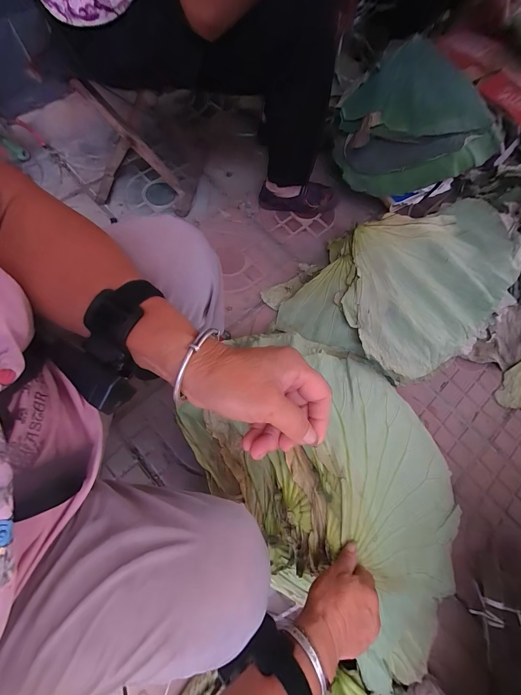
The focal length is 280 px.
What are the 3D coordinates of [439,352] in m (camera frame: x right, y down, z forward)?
(0.436, 0.012, 0.688)

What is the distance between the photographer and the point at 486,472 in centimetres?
66.0

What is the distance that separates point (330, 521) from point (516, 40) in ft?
3.752

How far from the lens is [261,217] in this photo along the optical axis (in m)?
0.875

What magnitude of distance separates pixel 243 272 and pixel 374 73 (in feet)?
1.797

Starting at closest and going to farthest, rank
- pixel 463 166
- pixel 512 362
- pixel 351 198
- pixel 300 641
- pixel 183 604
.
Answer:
pixel 183 604
pixel 300 641
pixel 463 166
pixel 512 362
pixel 351 198

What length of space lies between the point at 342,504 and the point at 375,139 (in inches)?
32.18

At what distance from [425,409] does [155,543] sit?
68.8cm

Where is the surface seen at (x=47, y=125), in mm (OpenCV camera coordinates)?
(-681, -712, 905)

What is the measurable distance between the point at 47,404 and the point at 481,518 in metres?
0.845

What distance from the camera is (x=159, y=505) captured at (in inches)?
10.57

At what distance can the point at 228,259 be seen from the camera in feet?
2.684

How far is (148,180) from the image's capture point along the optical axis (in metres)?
0.882

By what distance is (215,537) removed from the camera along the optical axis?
238 mm

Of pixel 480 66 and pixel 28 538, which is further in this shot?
pixel 480 66

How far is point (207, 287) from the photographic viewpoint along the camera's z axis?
1.050ft

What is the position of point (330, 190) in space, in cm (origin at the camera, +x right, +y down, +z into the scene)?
(21.5, -48.3, 87.0)

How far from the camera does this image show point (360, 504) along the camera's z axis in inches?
17.25

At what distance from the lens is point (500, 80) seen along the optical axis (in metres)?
0.708

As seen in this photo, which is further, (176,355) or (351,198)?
(351,198)

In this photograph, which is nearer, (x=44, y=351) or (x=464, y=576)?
(x=44, y=351)

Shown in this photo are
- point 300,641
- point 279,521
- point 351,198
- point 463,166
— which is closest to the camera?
point 300,641

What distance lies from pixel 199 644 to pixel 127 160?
1.118 m
